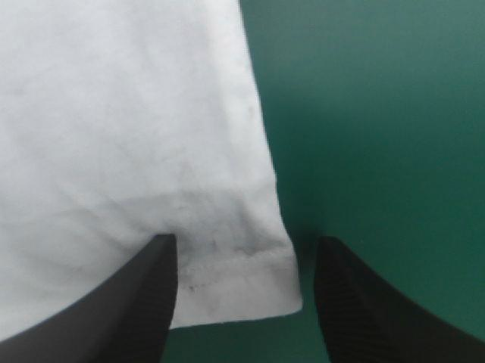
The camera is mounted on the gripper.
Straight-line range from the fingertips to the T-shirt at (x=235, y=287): 11 mm.
